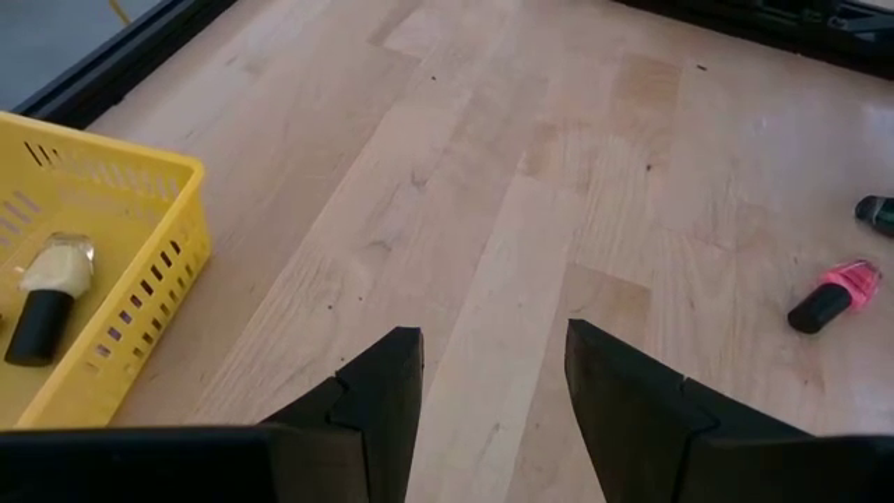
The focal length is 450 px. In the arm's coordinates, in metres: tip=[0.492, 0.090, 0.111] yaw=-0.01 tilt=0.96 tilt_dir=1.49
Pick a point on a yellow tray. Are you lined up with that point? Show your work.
Yellow tray: pixel (101, 187)
Going straight down, the gripper lands at: (449, 440)
Error right in the image ≈ -0.172 m
Error up in the image ≈ 0.103 m
Image right, in the arm's axes = (cos(yaw), sin(yaw)) = (cos(-0.01), sin(-0.01)) = (1.000, -0.010)
Image up, in the arm's axes = (-sin(yaw), cos(yaw)) = (0.010, 1.000)
Move = error right × image right + error up × image up = -0.172 × (1.000, -0.010) + 0.103 × (0.010, 1.000) = (-0.171, 0.105) m
Goal = tip + move = (0.492, 0.090) + (-0.171, 0.105) = (0.321, 0.195) m
Length of the move = √((-0.171)² + 0.105²) = 0.201 m
Lined up (within 0.02 m)? 0.201 ≥ 0.02, so no
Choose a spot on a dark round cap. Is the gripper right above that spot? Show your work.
Dark round cap: pixel (827, 302)
Going straight down, the gripper lands at: (449, 440)
Error right in the image ≈ 0.200 m
Error up in the image ≈ 0.070 m
Image right, in the arm's axes = (cos(yaw), sin(yaw)) = (cos(-0.01), sin(-0.01)) = (1.000, -0.010)
Image up, in the arm's axes = (-sin(yaw), cos(yaw)) = (0.010, 1.000)
Move = error right × image right + error up × image up = 0.200 × (1.000, -0.010) + 0.070 × (0.010, 1.000) = (0.201, 0.068) m
Goal = tip + move = (0.492, 0.090) + (0.201, 0.068) = (0.693, 0.158) m
Length of the move = √(0.201² + 0.068²) = 0.212 m
Lined up (within 0.02 m)? 0.212 ≥ 0.02, so no
